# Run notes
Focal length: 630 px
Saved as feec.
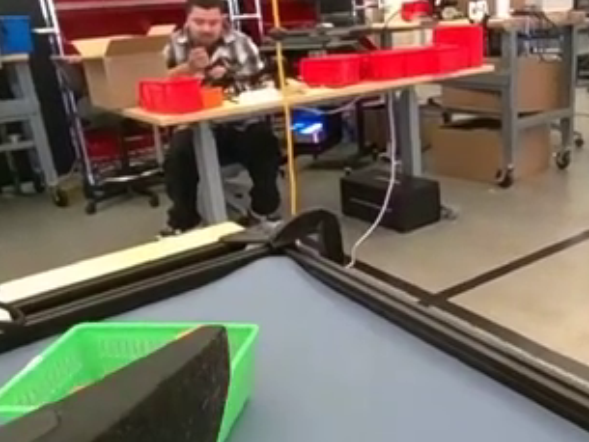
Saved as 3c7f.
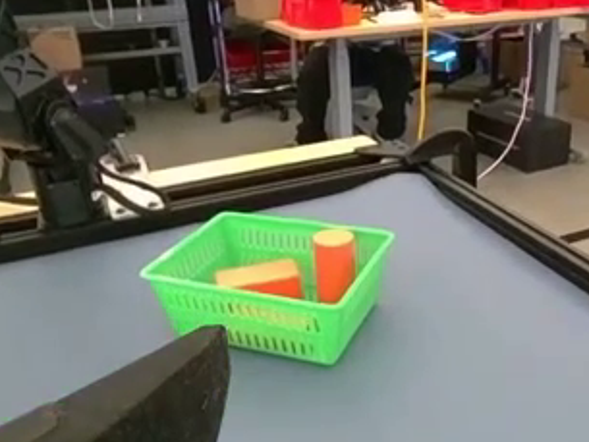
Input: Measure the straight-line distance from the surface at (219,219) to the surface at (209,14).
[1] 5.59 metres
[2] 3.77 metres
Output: [2]
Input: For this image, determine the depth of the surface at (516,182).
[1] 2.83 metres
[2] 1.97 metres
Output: [1]
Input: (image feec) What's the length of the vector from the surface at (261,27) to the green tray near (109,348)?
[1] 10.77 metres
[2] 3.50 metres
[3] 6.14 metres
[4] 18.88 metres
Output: [2]
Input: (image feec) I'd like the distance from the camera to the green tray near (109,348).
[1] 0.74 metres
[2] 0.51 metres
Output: [2]
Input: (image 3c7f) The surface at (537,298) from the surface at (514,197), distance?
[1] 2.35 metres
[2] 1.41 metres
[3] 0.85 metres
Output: [1]
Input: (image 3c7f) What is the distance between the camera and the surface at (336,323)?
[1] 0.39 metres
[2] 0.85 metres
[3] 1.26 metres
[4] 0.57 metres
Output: [1]
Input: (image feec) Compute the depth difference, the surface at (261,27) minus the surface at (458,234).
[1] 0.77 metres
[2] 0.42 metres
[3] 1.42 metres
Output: [1]
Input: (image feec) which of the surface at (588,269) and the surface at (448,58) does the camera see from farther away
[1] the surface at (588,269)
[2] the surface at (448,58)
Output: [2]
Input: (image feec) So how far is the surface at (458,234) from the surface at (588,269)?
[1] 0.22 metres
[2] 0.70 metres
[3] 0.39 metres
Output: [2]
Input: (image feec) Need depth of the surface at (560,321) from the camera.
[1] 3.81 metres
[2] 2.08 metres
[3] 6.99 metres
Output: [2]
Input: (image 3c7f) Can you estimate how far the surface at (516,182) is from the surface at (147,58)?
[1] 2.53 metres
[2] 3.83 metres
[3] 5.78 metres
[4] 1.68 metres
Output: [1]
